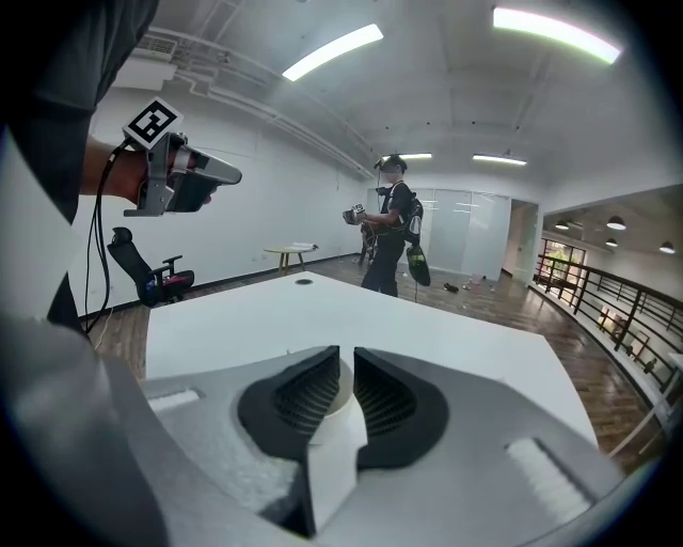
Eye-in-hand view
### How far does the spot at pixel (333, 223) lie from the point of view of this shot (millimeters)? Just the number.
4099

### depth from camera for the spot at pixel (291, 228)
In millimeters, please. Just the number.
3094

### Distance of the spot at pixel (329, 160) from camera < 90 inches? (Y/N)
N

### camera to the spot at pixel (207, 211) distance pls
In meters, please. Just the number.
1.752

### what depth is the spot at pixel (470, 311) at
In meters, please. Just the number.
1.872

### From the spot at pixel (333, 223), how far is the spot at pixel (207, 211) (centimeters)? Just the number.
285.5

